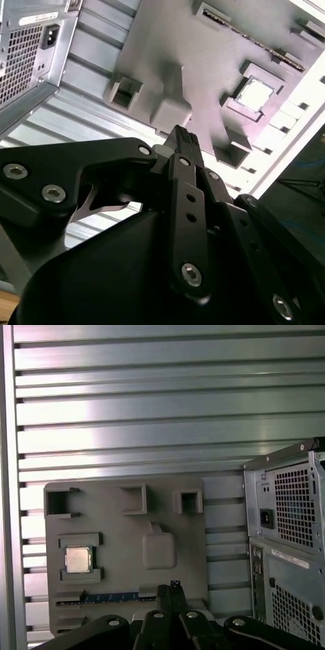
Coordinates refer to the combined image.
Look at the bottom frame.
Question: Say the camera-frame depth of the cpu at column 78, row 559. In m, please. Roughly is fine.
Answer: Depth: 0.35 m.

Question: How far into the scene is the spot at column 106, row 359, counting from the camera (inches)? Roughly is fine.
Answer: Maybe 15 in.

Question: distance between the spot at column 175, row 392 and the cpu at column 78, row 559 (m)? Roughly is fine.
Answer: Around 0.27 m, point to point.

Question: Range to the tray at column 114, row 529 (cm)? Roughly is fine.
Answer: Maybe 36 cm.

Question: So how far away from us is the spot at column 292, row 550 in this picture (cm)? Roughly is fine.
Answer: The camera is 27 cm from the spot at column 292, row 550.

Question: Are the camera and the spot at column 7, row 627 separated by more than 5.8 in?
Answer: yes

